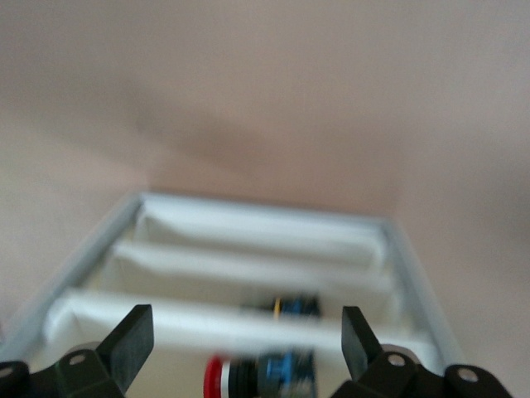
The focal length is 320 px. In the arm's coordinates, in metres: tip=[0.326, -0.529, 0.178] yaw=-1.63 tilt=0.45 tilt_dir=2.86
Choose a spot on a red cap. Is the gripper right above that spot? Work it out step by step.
Red cap: at (214, 368)
Going straight down, the gripper lands at: (275, 170)
Error right in the picture ≈ -0.032 m
Error up in the picture ≈ -0.079 m
Picture right, in the arm's axes = (cos(yaw), sin(yaw)) = (cos(-1.63), sin(-1.63)) = (-0.059, -0.998)
Picture up, in the arm's axes = (-sin(yaw), cos(yaw)) = (0.998, -0.059)
Move = error right × picture right + error up × picture up = -0.032 × (-0.059, -0.998) + (-0.079) × (0.998, -0.059) = (-0.077, 0.037) m
Target = tip + move = (0.326, -0.529) + (-0.077, 0.037) = (0.249, -0.492) m
Length of the move = √((-0.077)² + 0.037²) = 0.085 m
Lined up (within 0.02 m)? 0.085 ≥ 0.02, so no
